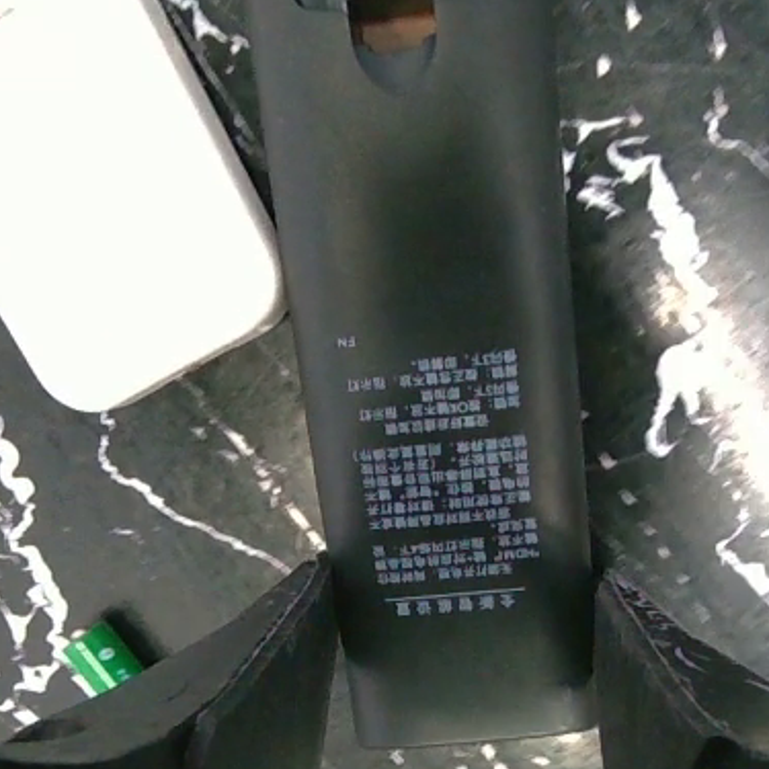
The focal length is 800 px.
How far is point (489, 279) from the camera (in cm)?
12.2
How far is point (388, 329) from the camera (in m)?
0.125
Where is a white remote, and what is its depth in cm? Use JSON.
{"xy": [60, 189], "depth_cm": 12.6}
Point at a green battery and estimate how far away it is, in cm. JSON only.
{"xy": [101, 653], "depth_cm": 16.2}
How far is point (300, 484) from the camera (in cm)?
15.4
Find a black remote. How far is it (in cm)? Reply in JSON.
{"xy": [439, 353], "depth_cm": 12.5}
